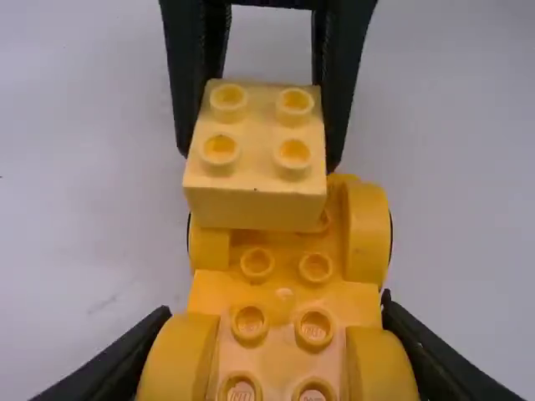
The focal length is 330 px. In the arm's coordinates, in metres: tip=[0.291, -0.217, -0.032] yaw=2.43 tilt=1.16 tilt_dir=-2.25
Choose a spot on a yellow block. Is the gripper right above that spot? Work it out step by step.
Yellow block: pixel (255, 171)
Spot straight below the gripper: (276, 322)
Offset right in the picture: about -0.001 m
Offset up in the picture: about 0.019 m
Picture right, in the arm's axes = (cos(yaw), sin(yaw)) = (cos(2.43), sin(2.43)) = (-0.757, 0.653)
Picture up, in the arm's axes = (-sin(yaw), cos(yaw)) = (-0.653, -0.757)
Move = offset right * picture right + offset up * picture up = -0.001 * (-0.757, 0.653) + 0.019 * (-0.653, -0.757) = (-0.012, -0.015) m
Target = tip + move = (0.291, -0.217) + (-0.012, -0.015) = (0.279, -0.232) m
Length of the move = sqrt((-0.012)^2 + (-0.015)^2) = 0.019 m
Lined up (within 0.02 m)? 0.019 < 0.02, so yes
